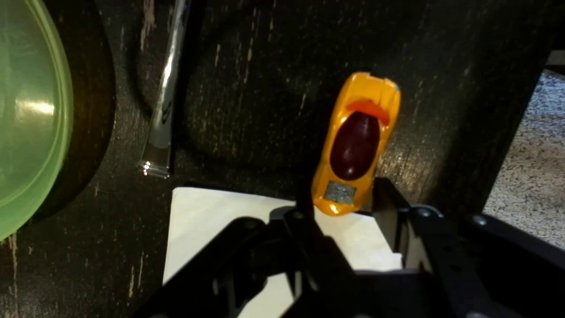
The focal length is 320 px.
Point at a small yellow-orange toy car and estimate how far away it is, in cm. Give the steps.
Position in the image: (355, 145)
Opposite edges: (333, 215), (376, 77)
Size in pixels = sqrt((376 - 333)**2 + (215 - 77)**2) = 145 px
Actual size ~ 6.6 cm
Depth = focal length * actual size / size in pixels = 320 * 6.6 / 145 = 14.6 cm
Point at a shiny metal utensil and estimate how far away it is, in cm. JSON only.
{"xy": [161, 115], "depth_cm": 16.3}
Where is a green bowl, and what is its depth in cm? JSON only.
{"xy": [31, 123], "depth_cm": 16.4}
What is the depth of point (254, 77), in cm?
16.1
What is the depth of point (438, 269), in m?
0.09
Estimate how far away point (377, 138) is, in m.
0.14
